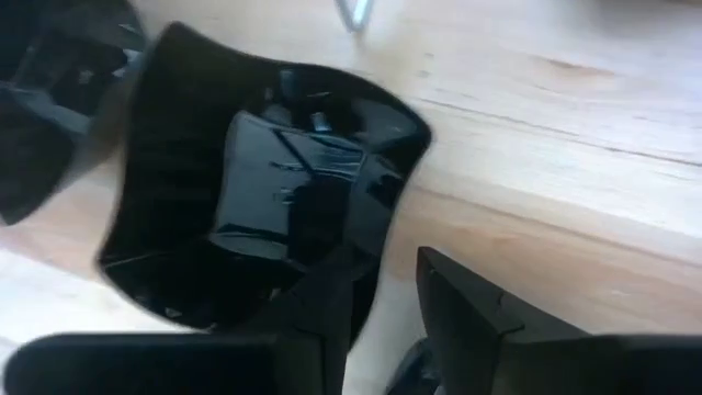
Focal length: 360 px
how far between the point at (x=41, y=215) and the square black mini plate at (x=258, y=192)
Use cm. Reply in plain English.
distance from the point at (x=41, y=215) to the square black mini plate at (x=258, y=192) is roughly 11.6 cm
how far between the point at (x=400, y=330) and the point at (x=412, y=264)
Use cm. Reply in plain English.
distance from the point at (x=400, y=330) to the point at (x=412, y=264) is roughly 2.6 cm
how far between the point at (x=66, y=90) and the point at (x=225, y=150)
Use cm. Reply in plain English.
distance from the point at (x=66, y=90) to the point at (x=225, y=150) is roughly 5.4 cm
